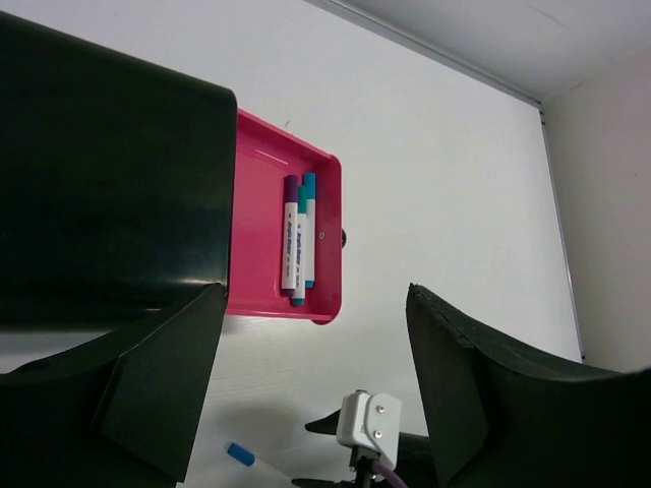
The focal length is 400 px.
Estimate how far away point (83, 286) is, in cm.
22.9
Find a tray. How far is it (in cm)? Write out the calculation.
Position in the image: (254, 244)
Edge pixels: (283, 316), (293, 138)
Apparent span = √((293 − 283)² + (316 − 138)²) = 178 px
Physical span ≈ 17.1 cm
Depth = focal length × physical span / apparent span = 400 × 17.1 / 178 = 38.4 cm
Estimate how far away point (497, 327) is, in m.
0.746
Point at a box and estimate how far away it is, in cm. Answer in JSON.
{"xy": [102, 174], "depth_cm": 24.3}
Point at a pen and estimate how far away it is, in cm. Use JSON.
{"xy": [240, 454], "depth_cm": 43.1}
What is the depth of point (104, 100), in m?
0.252
